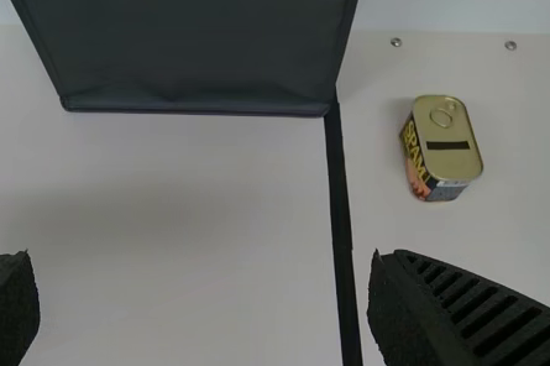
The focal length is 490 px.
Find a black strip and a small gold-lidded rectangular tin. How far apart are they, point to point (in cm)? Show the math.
Black strip: at (334, 147), depth ≈ 51.4 cm
Small gold-lidded rectangular tin: at (439, 141), depth ≈ 46.7 cm
Difference in the image plane ≈ 9.2 cm
Depth difference = 51.4 − 46.7 = 4.7 cm
Total distance = √(difference in the image plane² + depth difference²) = √(9.2² + 4.7²) = 10.3 cm
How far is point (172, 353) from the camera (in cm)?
42.3
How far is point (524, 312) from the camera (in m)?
0.083
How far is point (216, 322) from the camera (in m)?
0.435
